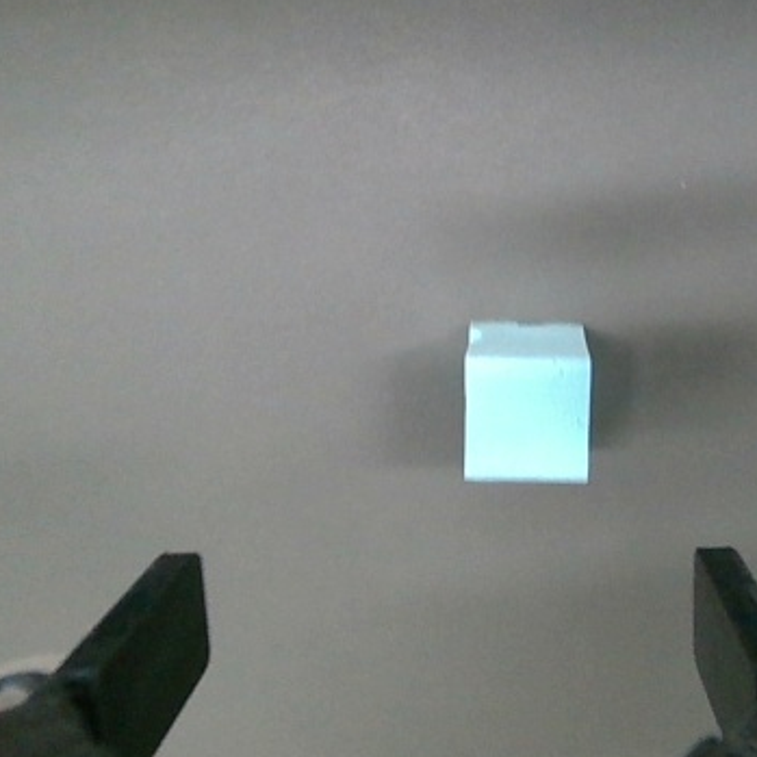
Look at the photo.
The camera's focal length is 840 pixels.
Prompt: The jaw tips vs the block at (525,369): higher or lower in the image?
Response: The jaw tips are lower in the image.

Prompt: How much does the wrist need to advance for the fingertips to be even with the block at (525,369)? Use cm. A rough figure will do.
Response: Close to 22 cm.

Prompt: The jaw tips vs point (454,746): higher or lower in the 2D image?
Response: In the 2D image, the jaw tips appear higher than point (454,746).

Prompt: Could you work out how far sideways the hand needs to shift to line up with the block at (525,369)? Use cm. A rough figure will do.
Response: Roughly 2 cm right for the block at (525,369).

